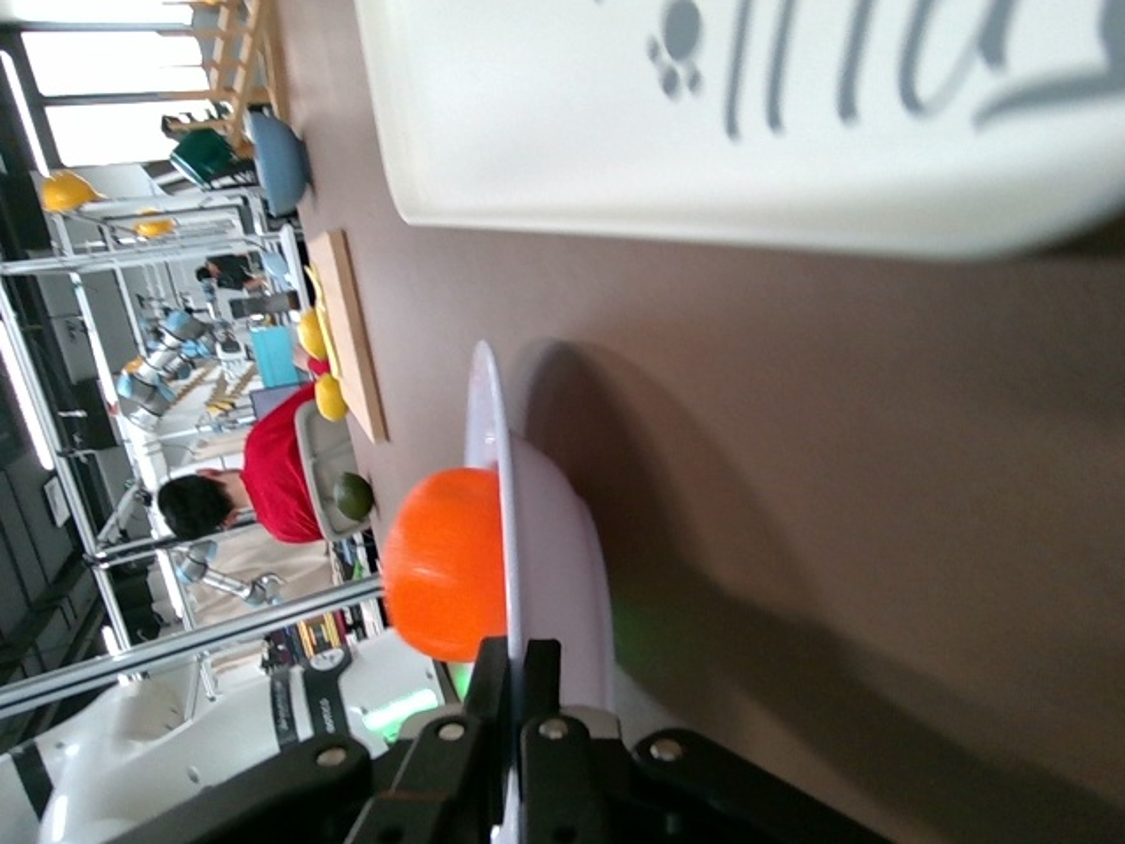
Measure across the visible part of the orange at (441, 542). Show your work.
Actual size ≈ 6.5 cm
Edges: (438, 472), (447, 660)
Size in pixels = √((447 − 438)² + (660 − 472)²) = 188 px
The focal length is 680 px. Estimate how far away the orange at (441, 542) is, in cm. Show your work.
Distance from the camera = focal length × actual size / size in pixels = 680 × 6.5 / 188 = 23.5 cm
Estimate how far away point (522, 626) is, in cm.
15.7
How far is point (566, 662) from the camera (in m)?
0.169
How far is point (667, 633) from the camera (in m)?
0.215
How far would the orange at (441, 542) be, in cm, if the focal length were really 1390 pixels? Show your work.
Distance from the camera = focal length × actual size / size in pixels = 1390 × 6.5 / 188 = 48.1 cm
